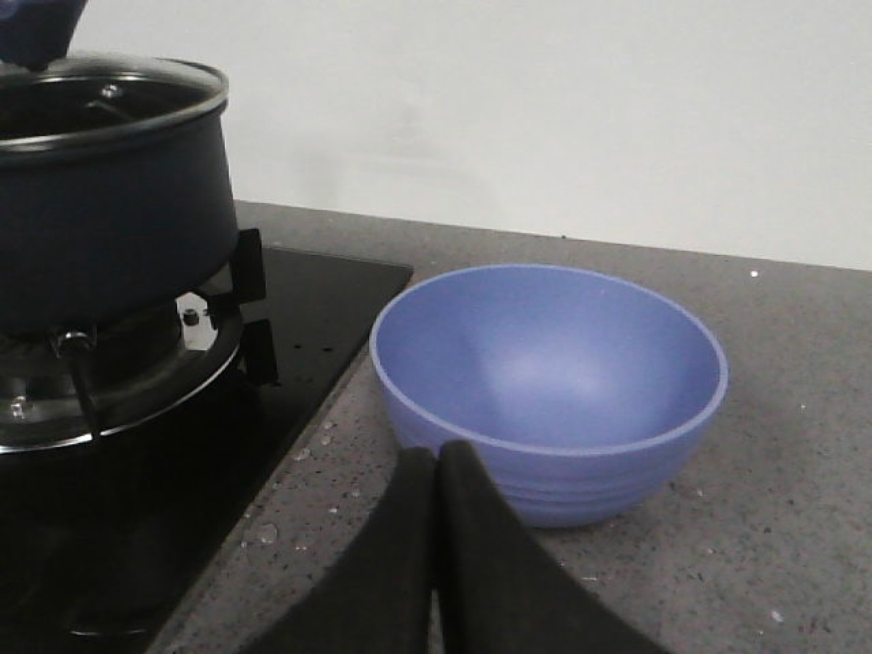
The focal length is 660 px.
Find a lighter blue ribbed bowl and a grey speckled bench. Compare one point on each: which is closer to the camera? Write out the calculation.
Lighter blue ribbed bowl: at (548, 386), depth ~ 34.9 cm
Grey speckled bench: at (790, 547), depth ~ 28.3 cm
Comparison: 28.3 < 34.9
Closer to the camera: grey speckled bench
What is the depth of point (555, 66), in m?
0.53
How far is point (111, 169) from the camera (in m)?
0.28
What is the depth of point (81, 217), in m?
0.28
